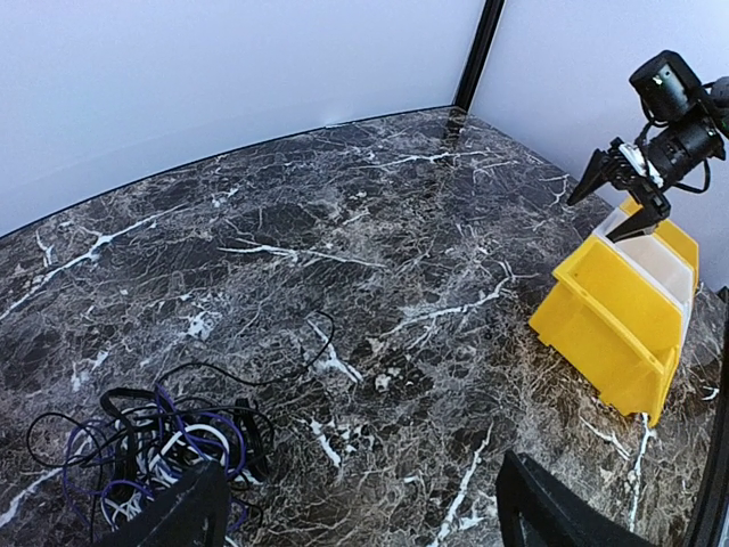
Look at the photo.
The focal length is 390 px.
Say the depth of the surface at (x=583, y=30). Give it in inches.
The depth is 22.7 inches.
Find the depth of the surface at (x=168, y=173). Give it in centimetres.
Around 45.1 centimetres.
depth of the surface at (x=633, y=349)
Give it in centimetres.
Maybe 27.8 centimetres.
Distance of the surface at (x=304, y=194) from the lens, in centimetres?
Roughly 46.2 centimetres from the viewpoint.
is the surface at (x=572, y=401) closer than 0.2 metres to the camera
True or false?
false
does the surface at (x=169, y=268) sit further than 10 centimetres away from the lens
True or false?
true
